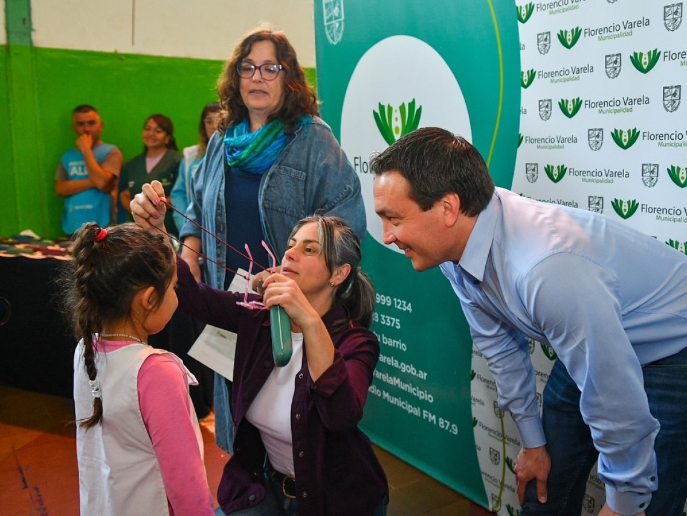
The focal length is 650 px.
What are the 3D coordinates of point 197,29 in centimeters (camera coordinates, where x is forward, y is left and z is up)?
(650, 146, 228)

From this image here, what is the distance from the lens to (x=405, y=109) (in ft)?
9.86

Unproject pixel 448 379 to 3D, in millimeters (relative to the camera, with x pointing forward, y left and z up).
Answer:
(3018, -492, -568)

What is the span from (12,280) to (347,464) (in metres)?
3.26

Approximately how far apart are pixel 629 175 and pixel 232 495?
62.9 inches

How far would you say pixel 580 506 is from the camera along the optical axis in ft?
6.57

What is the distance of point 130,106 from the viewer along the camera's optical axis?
622cm

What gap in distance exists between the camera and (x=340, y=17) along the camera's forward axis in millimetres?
3360

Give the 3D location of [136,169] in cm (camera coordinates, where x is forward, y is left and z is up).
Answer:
(552, 175, 75)

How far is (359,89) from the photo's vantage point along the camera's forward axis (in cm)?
329

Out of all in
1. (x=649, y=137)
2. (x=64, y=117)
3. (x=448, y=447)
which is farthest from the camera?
(x=64, y=117)

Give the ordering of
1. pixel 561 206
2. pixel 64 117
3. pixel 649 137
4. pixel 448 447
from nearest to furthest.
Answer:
pixel 561 206
pixel 649 137
pixel 448 447
pixel 64 117

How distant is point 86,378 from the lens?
1533mm

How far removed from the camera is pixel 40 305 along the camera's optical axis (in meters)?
4.14

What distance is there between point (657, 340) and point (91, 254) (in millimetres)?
1417

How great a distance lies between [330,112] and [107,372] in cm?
235

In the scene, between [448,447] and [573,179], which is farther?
[448,447]

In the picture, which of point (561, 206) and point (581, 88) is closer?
point (561, 206)

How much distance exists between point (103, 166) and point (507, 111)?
4221 millimetres

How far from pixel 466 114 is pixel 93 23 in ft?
14.9

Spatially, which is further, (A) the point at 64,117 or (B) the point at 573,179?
(A) the point at 64,117

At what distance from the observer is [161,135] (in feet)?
18.1

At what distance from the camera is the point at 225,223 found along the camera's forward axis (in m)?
2.34
